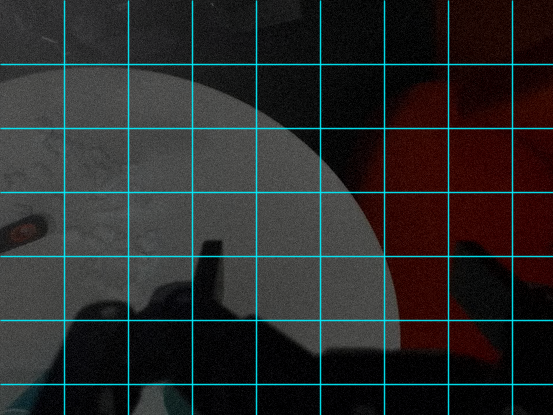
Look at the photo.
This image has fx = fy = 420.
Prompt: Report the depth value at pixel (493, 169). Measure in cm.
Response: 103.3 centimetres.

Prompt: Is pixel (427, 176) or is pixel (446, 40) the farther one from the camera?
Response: Pixel (446, 40).

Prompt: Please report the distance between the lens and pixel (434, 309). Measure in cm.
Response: 106.3 centimetres.

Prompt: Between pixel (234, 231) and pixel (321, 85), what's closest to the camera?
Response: Pixel (234, 231).

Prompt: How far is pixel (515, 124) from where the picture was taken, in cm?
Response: 95.8 centimetres.

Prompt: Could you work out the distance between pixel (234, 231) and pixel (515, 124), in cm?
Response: 70.1 centimetres.

